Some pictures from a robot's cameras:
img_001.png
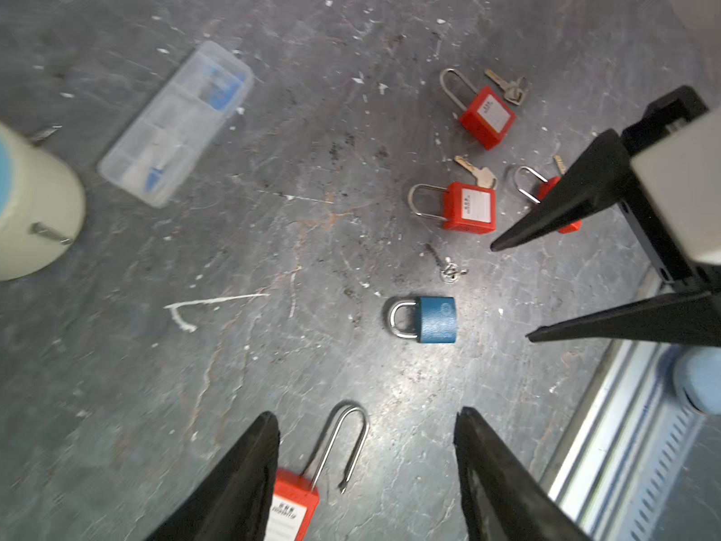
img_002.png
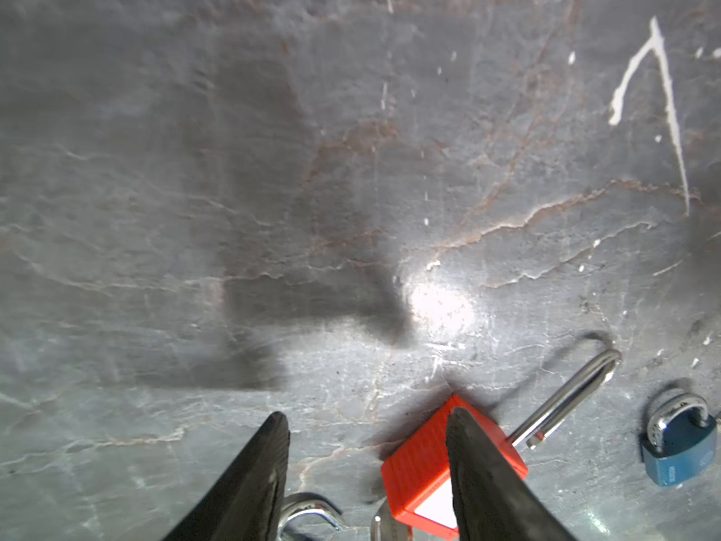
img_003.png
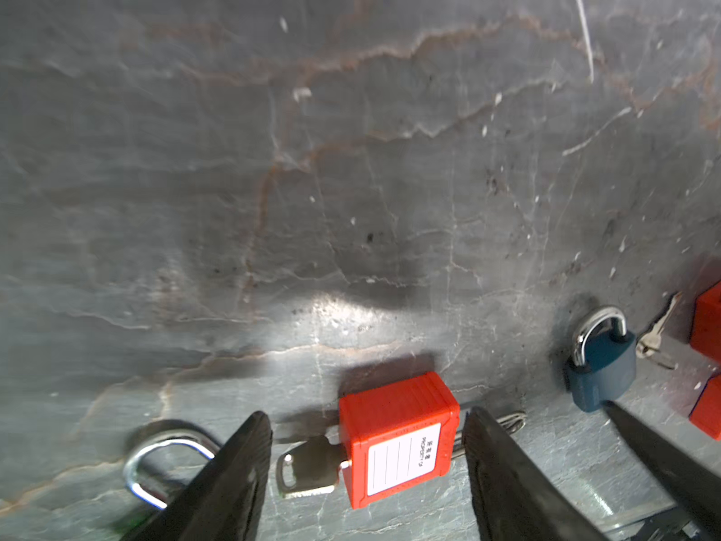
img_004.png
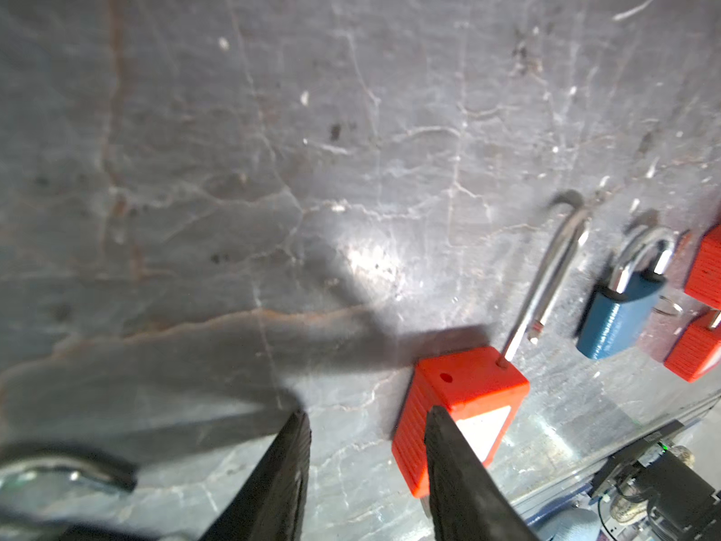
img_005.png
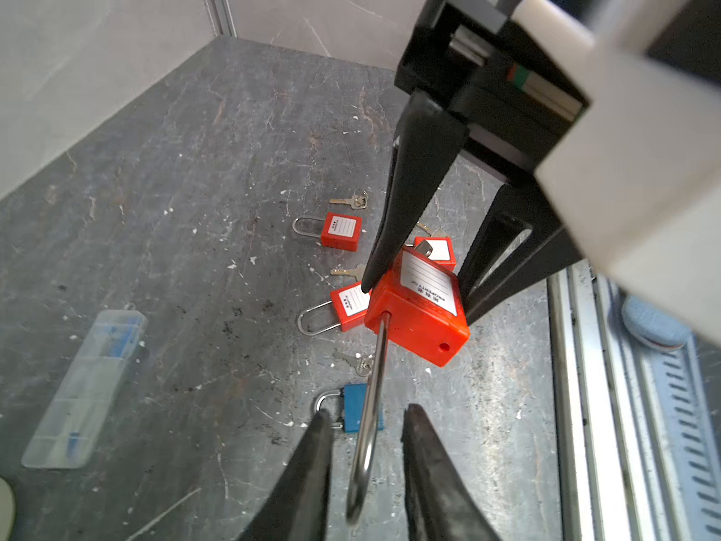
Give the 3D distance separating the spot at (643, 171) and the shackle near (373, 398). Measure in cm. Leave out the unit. 7.7
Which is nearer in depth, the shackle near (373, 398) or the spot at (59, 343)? shackle near (373, 398)
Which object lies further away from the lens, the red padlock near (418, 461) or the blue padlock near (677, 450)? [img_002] blue padlock
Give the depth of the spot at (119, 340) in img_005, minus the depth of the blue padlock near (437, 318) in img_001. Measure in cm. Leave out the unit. 3.9
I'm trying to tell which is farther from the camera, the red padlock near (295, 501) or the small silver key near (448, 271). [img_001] small silver key
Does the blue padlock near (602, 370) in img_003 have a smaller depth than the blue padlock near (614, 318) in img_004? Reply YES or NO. NO
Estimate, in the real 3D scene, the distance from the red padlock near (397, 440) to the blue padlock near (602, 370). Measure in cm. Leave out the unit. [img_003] 11.7
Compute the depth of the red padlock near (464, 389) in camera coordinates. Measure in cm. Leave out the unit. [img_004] 10.3
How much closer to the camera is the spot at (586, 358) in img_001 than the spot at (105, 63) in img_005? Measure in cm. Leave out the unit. 17.7
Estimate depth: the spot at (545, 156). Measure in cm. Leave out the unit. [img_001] 33.3
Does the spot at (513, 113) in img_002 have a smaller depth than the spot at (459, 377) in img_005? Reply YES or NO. YES
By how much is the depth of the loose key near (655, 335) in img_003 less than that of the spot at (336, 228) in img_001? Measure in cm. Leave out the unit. 7.7
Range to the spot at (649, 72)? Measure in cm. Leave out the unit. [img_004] 8.8
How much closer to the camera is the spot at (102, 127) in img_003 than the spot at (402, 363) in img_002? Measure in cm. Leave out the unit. 4.3
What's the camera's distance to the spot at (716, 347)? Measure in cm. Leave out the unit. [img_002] 15.1
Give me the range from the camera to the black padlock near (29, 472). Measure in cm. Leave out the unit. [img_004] 7.2
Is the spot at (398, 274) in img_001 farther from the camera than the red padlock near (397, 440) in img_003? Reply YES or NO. YES
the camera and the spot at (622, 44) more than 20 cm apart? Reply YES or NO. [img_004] NO
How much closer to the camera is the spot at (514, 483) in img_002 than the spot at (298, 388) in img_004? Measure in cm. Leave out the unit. 3.0
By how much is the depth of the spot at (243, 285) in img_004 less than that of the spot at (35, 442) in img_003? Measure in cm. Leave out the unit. 2.9
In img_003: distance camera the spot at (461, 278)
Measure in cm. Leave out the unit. 12.1
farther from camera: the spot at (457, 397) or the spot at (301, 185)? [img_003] spot at (457, 397)
